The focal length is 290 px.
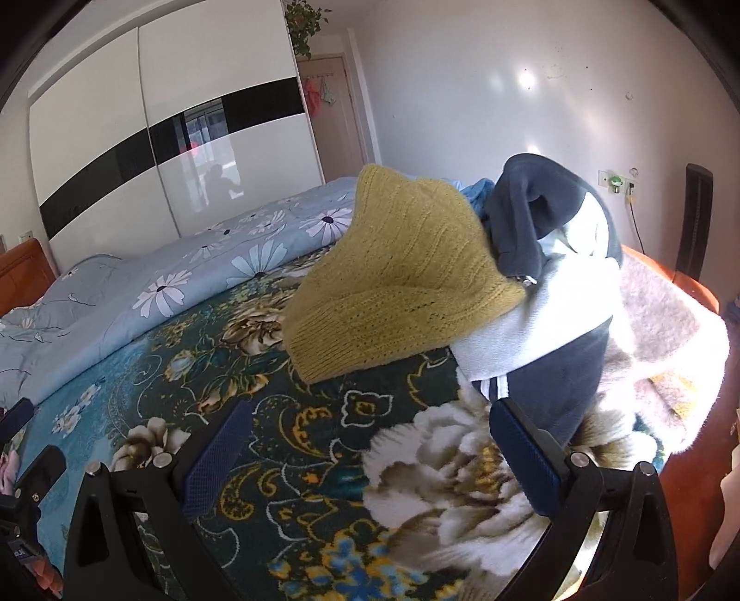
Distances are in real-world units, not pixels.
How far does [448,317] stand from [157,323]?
64.0 centimetres

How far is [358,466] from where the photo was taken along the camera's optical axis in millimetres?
216

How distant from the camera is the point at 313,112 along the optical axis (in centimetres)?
274.4

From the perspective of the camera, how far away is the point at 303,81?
2.460 metres

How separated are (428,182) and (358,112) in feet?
11.529

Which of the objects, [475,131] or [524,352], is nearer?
[524,352]

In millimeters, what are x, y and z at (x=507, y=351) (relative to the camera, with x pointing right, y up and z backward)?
(123, -30, -230)

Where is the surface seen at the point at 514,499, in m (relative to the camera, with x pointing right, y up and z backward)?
(0.111, -0.138, -0.160)

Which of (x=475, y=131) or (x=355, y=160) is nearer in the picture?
(x=475, y=131)

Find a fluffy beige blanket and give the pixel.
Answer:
[657, 333]

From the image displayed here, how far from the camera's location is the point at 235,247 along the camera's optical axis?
2.247 feet

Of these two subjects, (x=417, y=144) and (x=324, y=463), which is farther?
(x=417, y=144)

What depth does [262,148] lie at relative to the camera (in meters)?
1.507

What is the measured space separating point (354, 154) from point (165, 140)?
99.05 inches

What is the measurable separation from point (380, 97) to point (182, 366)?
3322mm

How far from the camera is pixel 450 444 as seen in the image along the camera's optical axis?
21.4cm

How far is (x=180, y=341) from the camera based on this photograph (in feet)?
1.517

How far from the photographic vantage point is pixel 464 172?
79.91 inches
